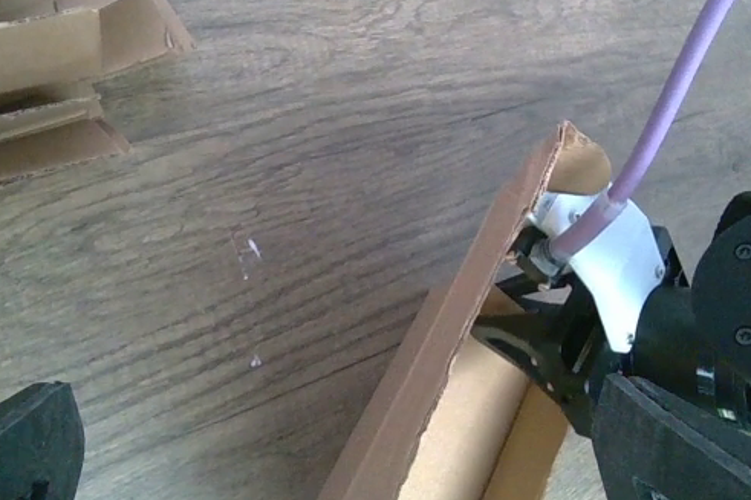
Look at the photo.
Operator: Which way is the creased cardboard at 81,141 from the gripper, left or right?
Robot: left
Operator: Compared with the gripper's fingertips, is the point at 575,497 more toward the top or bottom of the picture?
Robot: bottom
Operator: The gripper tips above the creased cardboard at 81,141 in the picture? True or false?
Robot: false
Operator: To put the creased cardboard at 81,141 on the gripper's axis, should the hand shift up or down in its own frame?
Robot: down
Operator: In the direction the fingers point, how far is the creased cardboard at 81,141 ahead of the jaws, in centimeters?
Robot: 20.2
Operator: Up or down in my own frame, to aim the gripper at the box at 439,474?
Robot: down
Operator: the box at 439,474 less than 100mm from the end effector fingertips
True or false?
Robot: false
